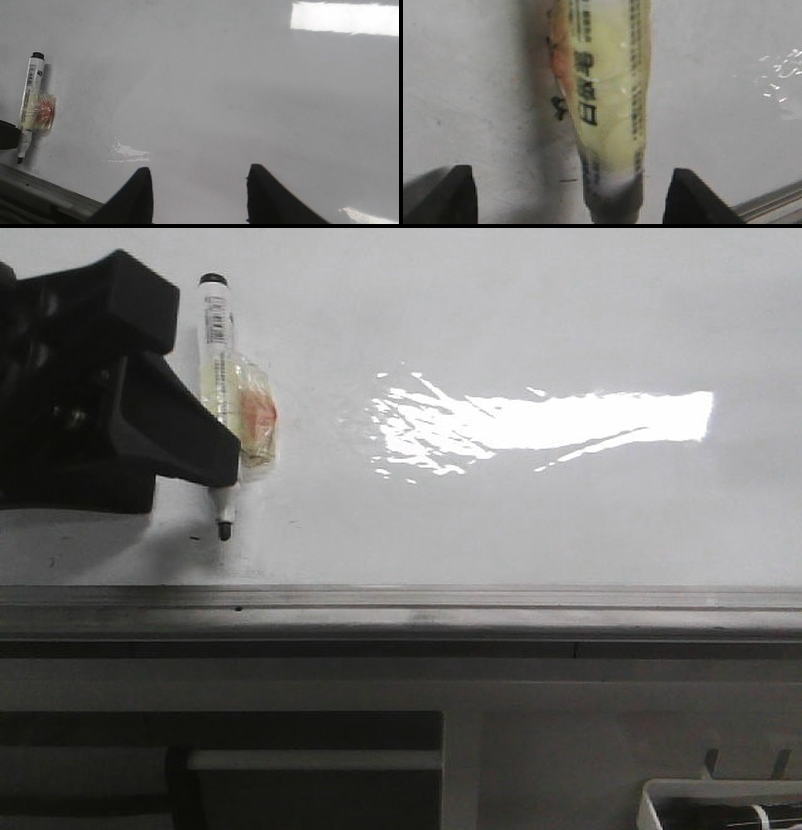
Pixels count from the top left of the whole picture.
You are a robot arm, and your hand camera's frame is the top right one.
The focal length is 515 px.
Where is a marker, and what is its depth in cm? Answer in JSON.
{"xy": [606, 37], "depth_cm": 10.4}
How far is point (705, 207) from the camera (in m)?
0.095
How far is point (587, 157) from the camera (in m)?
0.120
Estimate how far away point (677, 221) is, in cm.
10.5
